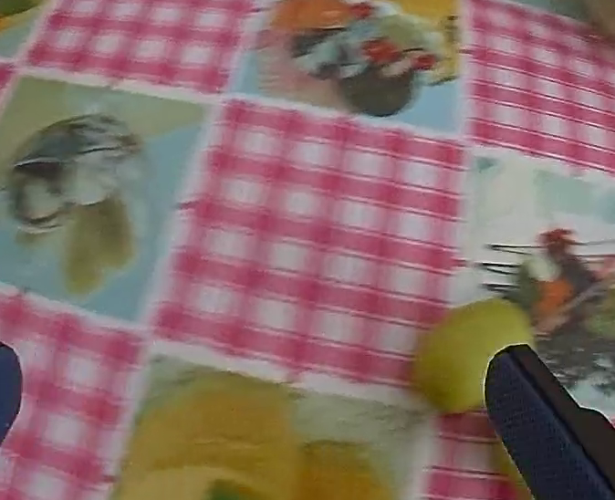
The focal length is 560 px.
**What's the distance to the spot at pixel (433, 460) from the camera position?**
Its depth is about 215 millimetres.

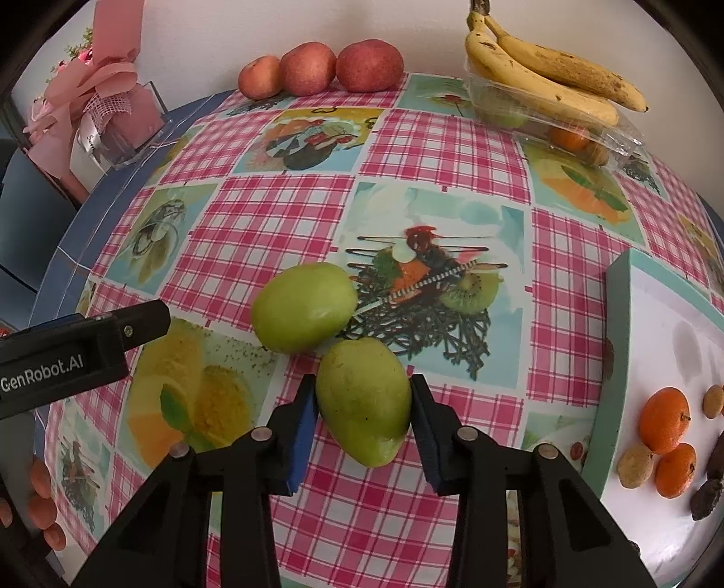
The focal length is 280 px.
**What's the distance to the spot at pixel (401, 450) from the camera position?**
Its depth is about 117 millimetres.

